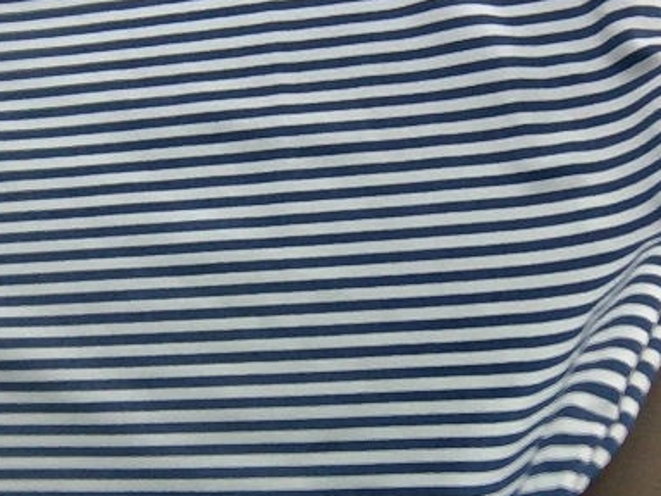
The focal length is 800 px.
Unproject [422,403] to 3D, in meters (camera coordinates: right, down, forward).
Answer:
(0.025, 0.043, 0.217)

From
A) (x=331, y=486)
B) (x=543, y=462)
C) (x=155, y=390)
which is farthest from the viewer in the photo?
(x=155, y=390)

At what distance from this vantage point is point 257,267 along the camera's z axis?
241 millimetres

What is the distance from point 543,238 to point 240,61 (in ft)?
0.35

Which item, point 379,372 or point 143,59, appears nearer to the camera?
point 379,372

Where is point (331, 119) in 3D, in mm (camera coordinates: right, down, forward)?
(0, -38, 241)

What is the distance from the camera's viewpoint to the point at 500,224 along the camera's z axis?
224 millimetres

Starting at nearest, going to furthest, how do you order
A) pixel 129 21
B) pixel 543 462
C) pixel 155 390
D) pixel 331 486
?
pixel 543 462 < pixel 331 486 < pixel 155 390 < pixel 129 21

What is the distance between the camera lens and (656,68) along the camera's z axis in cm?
21.3

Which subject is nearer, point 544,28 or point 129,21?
point 544,28

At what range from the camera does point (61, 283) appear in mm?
255

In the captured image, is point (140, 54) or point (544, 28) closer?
point (544, 28)

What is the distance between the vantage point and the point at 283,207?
0.792 ft

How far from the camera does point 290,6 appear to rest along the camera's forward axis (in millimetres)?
250

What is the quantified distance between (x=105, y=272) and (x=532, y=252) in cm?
12.9

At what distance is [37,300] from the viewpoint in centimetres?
25.6

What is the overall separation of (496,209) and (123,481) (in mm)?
134

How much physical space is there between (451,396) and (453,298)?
2.8 cm

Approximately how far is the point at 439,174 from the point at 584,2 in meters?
0.07

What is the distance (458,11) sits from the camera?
23.4 cm

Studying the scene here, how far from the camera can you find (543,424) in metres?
0.20

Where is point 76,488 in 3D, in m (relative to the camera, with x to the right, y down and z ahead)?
(-0.074, 0.071, 0.242)

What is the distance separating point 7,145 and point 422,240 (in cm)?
13.7
